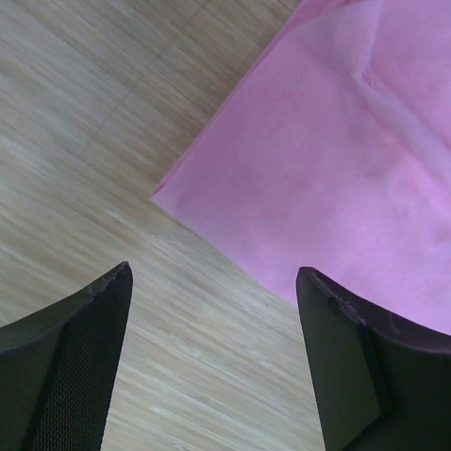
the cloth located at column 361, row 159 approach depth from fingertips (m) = 0.053
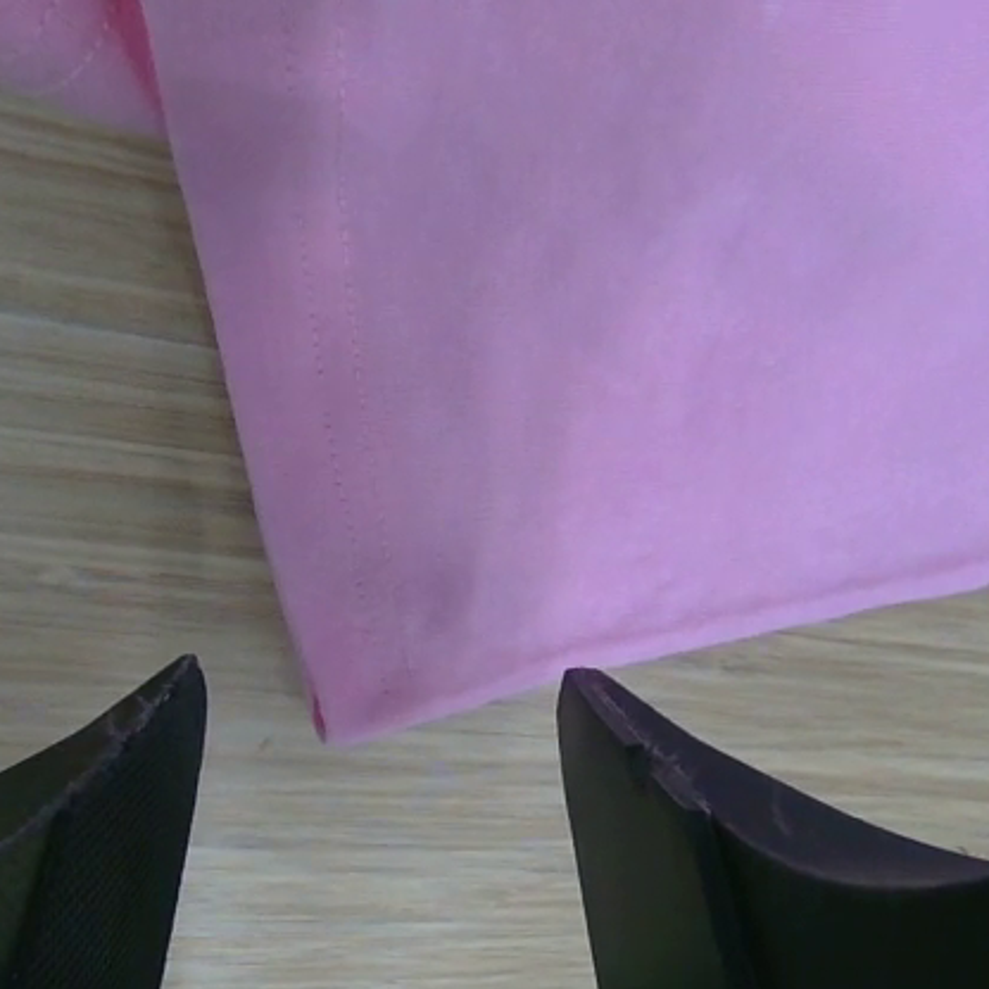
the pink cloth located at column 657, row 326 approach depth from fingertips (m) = 0.056
